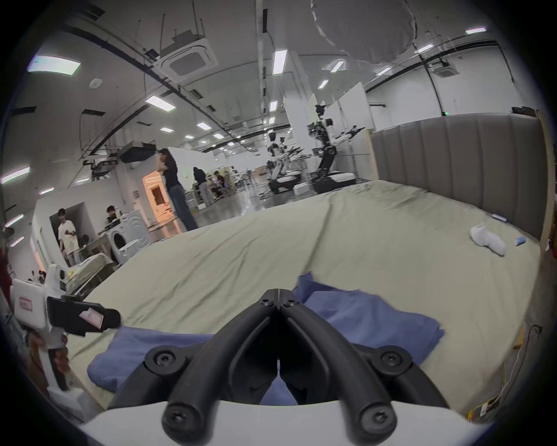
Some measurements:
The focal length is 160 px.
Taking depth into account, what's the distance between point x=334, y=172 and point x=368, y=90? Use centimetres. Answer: 752.0 centimetres
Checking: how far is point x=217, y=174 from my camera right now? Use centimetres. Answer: 660.6 centimetres
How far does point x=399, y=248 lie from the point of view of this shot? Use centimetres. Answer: 33.7 centimetres
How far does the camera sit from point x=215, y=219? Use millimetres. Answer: 3597 millimetres
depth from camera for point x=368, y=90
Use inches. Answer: 225.1 inches
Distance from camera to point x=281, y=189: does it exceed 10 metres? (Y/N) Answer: N
